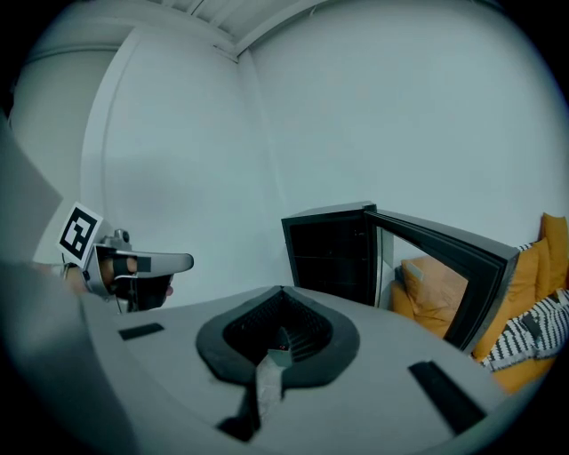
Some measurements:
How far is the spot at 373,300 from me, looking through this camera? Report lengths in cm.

39.1 centimeters

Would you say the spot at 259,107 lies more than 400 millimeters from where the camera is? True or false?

true

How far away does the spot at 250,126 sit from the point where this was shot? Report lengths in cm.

91.4 centimeters

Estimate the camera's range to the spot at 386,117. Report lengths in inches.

19.5 inches

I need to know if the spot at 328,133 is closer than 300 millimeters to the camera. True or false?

false

